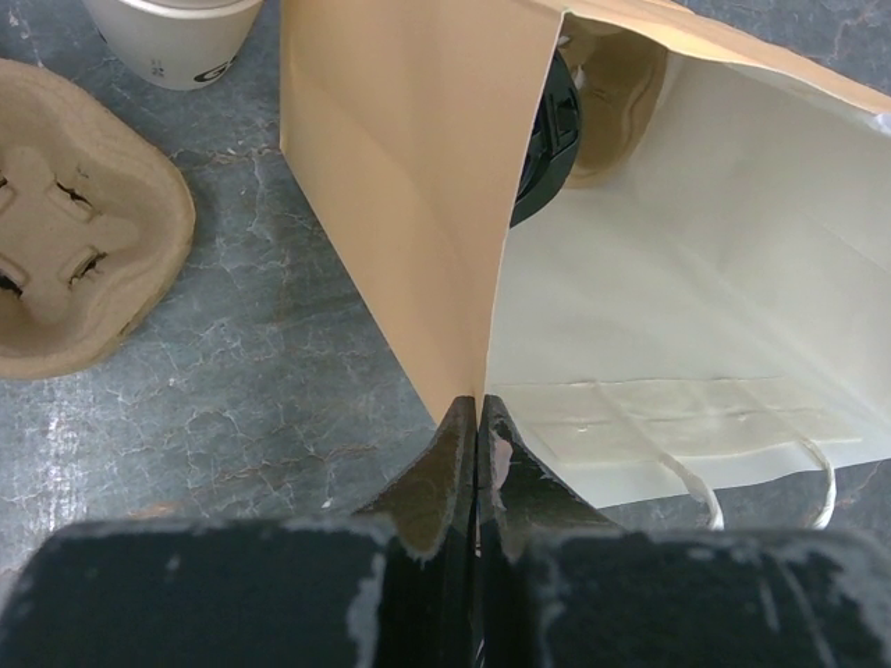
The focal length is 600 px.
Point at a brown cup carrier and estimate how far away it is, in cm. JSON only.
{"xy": [39, 205], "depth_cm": 25.2}
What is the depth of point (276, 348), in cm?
32.9
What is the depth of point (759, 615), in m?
0.030
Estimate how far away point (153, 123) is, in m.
0.302
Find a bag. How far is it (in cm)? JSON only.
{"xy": [646, 292], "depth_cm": 34.2}
